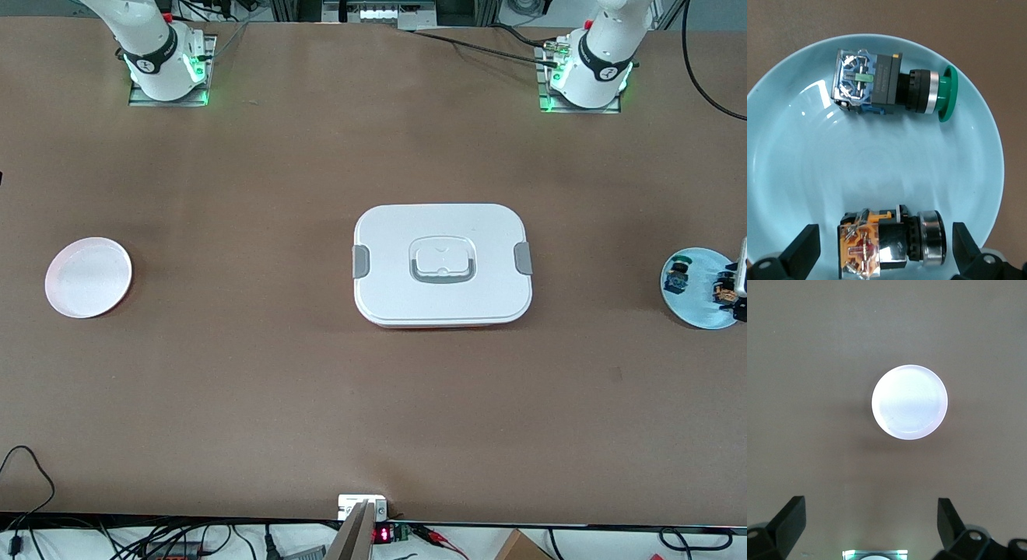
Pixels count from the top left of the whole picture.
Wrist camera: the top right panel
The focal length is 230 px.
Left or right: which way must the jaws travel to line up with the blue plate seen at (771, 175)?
left
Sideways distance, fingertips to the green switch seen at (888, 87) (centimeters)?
right 0.2
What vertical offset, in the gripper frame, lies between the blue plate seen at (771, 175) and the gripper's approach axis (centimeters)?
up 4.0
